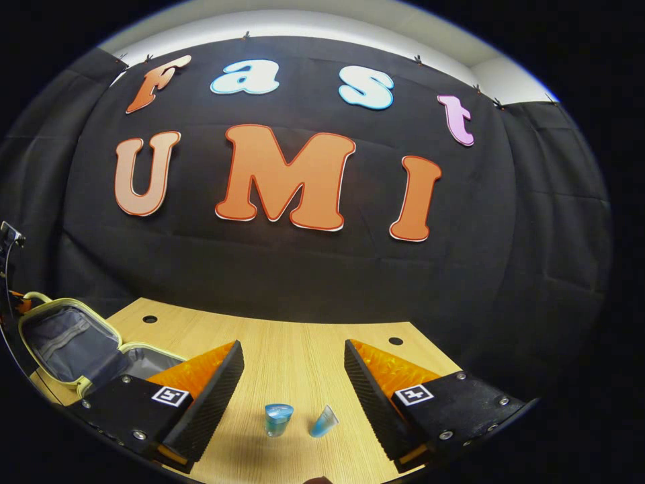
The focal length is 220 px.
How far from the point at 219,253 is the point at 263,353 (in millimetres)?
351

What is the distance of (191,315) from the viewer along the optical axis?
1.958 feet

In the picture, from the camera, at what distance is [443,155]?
1.978ft

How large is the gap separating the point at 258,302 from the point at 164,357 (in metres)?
0.37

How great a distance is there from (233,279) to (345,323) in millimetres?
424

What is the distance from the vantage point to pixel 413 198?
0.62 metres

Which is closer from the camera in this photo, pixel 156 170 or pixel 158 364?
pixel 158 364

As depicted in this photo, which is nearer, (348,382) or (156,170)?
(348,382)

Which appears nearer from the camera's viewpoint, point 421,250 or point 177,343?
point 177,343

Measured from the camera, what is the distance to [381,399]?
0.07 metres

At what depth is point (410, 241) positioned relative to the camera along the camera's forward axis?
25.83 inches

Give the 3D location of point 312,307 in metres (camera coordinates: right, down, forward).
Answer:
(-0.028, 0.242, 0.677)

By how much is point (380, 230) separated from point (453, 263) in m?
0.35

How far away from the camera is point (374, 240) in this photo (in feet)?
2.09

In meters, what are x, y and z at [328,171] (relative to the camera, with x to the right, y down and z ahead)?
(0.020, -0.219, 0.562)

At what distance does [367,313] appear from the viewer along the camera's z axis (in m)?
0.72

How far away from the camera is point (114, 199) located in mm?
465

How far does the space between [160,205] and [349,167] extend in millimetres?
574

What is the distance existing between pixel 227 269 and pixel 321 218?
328mm

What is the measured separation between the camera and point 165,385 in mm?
62

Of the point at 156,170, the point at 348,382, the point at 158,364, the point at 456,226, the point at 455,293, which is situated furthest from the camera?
the point at 455,293

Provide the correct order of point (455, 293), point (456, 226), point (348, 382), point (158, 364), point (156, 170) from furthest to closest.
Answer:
point (455, 293), point (456, 226), point (156, 170), point (348, 382), point (158, 364)

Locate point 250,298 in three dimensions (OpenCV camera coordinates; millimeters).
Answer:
(-225, 207, 643)
